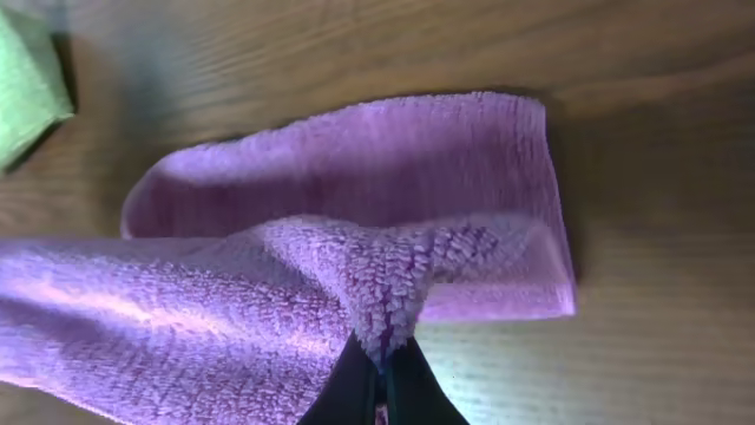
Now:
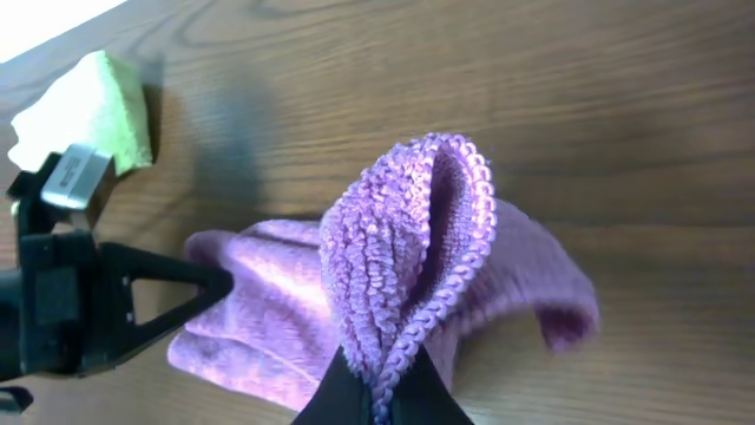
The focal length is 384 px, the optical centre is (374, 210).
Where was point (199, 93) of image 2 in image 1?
[105, 35]
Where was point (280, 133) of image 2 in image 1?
[180, 65]
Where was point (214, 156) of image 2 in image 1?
[127, 97]
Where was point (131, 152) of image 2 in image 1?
[49, 105]
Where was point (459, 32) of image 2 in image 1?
out of view
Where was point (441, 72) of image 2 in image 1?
out of view
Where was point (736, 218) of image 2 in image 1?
[550, 82]
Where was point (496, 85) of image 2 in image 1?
out of view
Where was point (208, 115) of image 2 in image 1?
[116, 56]
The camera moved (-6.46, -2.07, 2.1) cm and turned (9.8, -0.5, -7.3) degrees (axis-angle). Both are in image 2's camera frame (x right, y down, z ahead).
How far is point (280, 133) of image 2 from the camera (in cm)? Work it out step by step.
In image 1: (180, 65)
Lens distortion: small
With the camera's turn undone = (180, 65) rotated by (-9.8, 0.5, 7.3) degrees = (209, 115)
Disparity in x = 209 - 280 = -71 px
Pixels from centre = 209 - 374 = -165 px
Depth = (focal length × move right - pixels from centre × move ahead) / disparity = (384 × (-6.46) - (-165) × 2.1) / (-71) = (-2480.64 - (-346.5)) / (-71) = -2134.14 / (-71) = 30.1 cm
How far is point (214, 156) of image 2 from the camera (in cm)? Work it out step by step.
In image 1: (127, 97)
Lens distortion: small
With the camera's turn undone = (127, 97) rotated by (-9.8, 0.5, 7.3) degrees = (153, 137)
Disparity in x = 153 - 214 = -61 px
Pixels from centre = 153 - 374 = -221 px
Depth = (focal length × move right - pixels from centre × move ahead) / disparity = (384 × (-6.46) - (-221) × 2.1) / (-61) = (-2480.64 - (-464.1)) / (-61) = -2016.54 / (-61) = 33.1 cm
